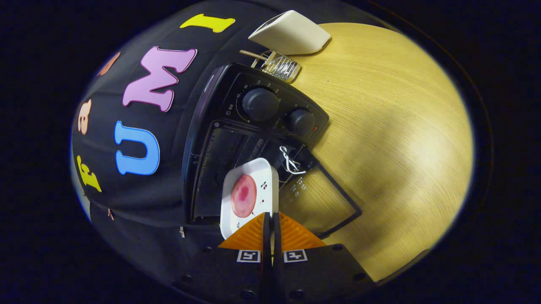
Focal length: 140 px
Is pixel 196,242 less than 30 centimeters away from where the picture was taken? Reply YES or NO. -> NO
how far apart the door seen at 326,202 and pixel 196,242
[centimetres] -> It's about 86.4 centimeters.
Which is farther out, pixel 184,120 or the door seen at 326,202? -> Pixel 184,120 is the more distant one.
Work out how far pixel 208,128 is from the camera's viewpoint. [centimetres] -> Maybe 12.4 centimeters.
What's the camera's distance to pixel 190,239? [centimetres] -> The depth is 58.9 centimeters.
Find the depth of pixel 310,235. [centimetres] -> It's about 9.2 centimeters away.
